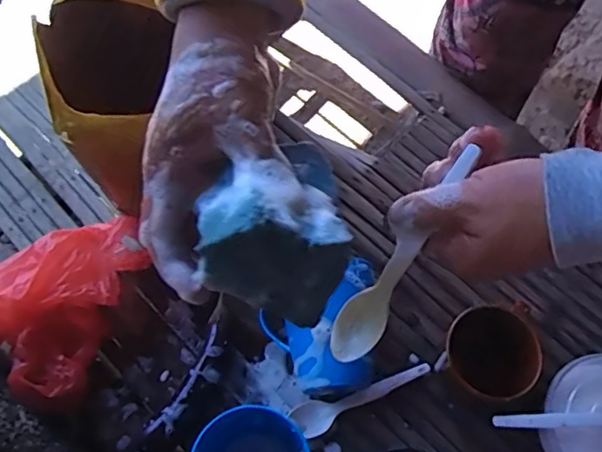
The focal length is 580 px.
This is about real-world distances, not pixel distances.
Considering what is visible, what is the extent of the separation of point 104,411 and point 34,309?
0.11 m

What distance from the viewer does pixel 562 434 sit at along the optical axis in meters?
0.47

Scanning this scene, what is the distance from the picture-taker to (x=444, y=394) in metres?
0.54

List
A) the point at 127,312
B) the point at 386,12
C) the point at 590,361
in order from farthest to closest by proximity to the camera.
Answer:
the point at 386,12 → the point at 127,312 → the point at 590,361

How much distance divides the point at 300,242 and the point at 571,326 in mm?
429

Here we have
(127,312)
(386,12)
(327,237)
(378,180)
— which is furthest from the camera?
(386,12)

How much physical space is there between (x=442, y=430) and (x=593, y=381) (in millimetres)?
139

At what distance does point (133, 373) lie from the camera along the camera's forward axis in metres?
0.56

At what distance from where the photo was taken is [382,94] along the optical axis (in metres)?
1.09

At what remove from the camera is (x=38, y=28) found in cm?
42.0

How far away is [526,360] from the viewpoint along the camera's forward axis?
495 millimetres

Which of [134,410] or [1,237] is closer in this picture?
[134,410]

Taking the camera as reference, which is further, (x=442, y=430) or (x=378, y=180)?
(x=378, y=180)

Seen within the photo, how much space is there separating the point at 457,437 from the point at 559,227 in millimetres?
331

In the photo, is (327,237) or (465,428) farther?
(465,428)

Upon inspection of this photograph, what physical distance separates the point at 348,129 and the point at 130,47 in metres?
0.59

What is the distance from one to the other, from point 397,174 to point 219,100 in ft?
1.32

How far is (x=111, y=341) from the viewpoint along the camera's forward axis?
0.56 m

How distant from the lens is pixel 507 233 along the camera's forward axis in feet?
0.90

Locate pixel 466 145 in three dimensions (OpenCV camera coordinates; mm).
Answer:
(88, -43, 306)

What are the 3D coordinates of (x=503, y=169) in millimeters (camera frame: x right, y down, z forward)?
(100, -28, 283)

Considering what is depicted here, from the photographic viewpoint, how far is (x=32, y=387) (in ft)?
1.67

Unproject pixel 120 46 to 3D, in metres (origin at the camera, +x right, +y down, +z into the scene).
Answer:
(-0.162, -0.161, 0.523)
